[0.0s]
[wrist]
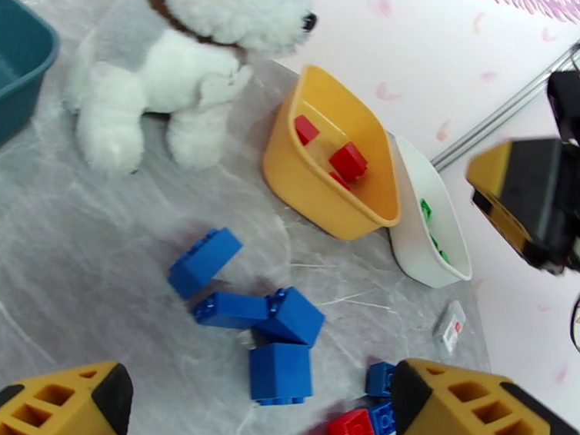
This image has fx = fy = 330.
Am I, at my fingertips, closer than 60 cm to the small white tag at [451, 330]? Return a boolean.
true
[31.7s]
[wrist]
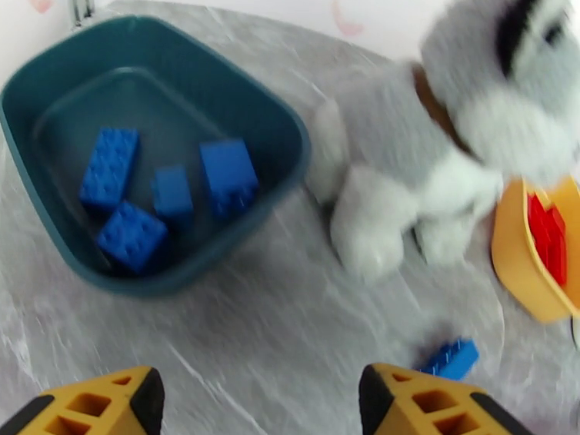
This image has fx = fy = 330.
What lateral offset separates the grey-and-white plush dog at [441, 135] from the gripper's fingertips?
right 9.1 cm
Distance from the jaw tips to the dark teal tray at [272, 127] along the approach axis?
16.2 cm
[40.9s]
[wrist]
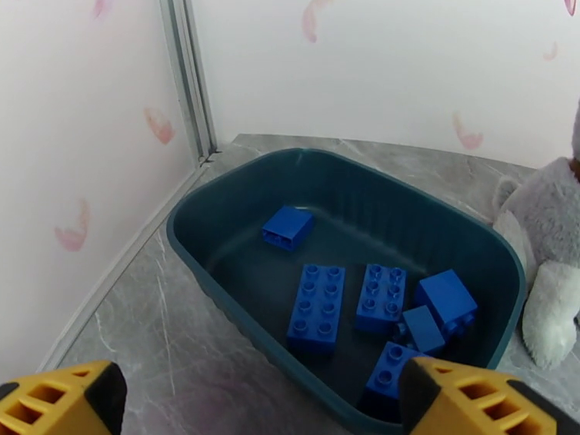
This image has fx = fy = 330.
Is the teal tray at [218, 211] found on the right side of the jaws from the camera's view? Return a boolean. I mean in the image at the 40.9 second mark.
false
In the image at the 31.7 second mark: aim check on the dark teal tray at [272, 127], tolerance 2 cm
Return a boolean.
false
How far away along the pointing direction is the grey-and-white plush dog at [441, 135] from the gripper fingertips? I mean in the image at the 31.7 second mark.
9.0 cm
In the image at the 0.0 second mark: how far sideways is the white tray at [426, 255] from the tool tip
right 20.4 cm
